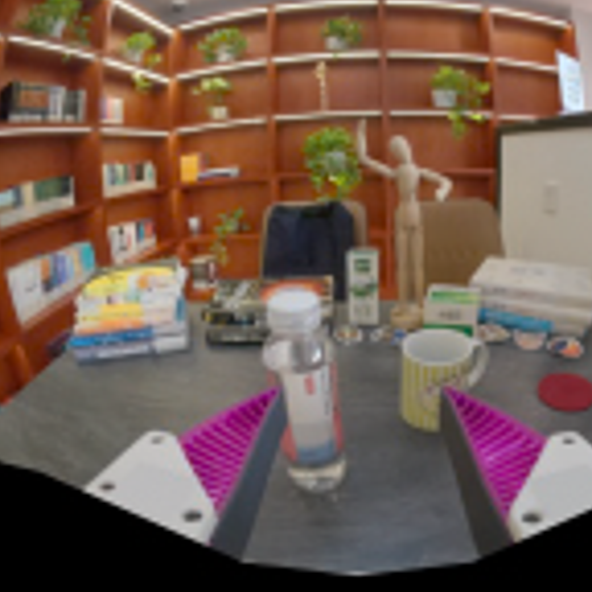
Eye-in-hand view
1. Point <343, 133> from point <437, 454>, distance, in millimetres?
Approximately 2359 millimetres.
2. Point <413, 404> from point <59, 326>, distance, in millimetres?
Approximately 1994 millimetres.
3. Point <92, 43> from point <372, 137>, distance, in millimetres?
Approximately 2167 millimetres.
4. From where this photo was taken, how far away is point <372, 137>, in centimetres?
Its depth is about 241.4 centimetres.
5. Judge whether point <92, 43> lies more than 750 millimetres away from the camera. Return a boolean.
True
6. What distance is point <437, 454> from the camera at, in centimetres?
Approximately 33.4 centimetres.
